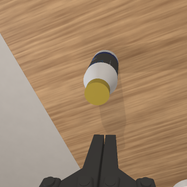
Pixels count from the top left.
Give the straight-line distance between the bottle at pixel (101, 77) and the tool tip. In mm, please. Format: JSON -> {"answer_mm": 132}
